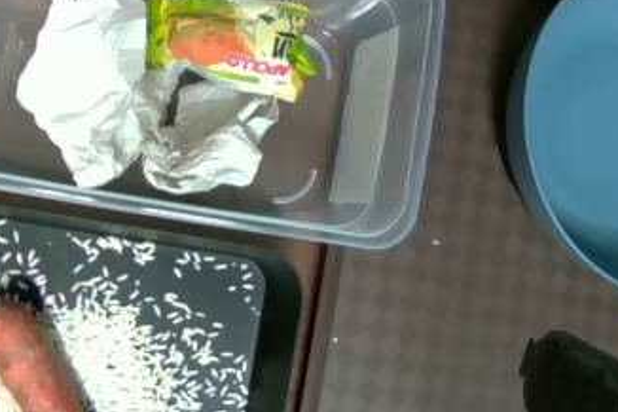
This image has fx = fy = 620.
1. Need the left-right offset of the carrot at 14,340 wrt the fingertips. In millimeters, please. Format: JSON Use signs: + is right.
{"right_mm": -113}
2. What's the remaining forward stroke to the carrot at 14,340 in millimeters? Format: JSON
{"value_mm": 151}
